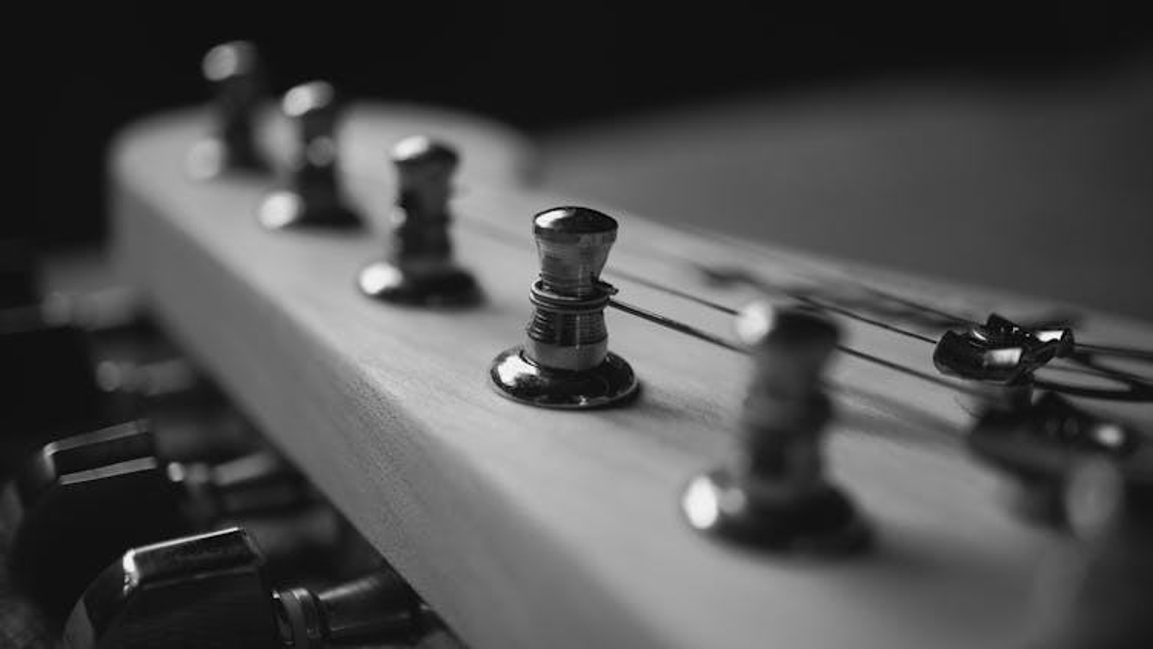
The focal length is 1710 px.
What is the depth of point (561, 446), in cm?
11.2
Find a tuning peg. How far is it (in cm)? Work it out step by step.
Position in the image: (780, 448)
Endpoints: (774, 549), (789, 309)
Size in pixels = √((789 - 774)² + (549 - 309)²) = 240 px
Physical size ≈ 1.4 cm
Depth = focal length · physical size / size in pixels = 1710 · 1.4 / 240 = 10.0 cm
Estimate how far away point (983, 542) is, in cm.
10.2
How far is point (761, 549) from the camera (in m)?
0.099
